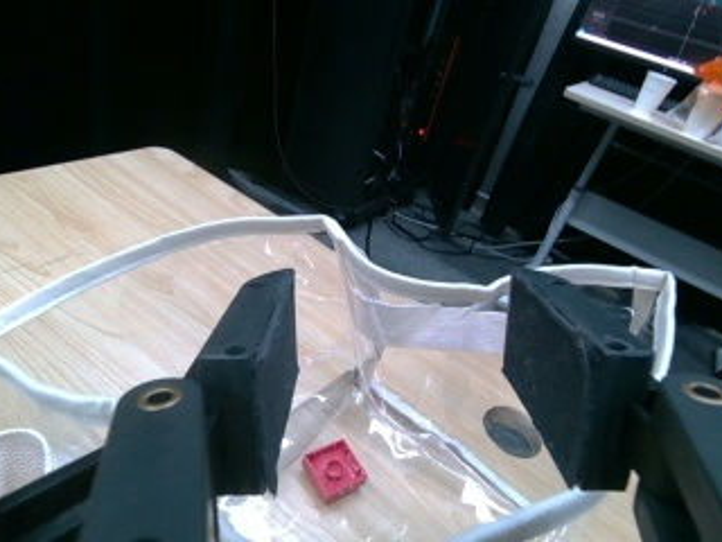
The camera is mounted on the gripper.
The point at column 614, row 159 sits 1.7m from the camera.
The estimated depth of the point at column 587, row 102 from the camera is 1.3m.
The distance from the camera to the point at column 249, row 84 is 1.5m.
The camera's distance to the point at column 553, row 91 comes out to 1.7m.
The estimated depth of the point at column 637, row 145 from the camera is 1.7m.
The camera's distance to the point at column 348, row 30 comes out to 1.4m.
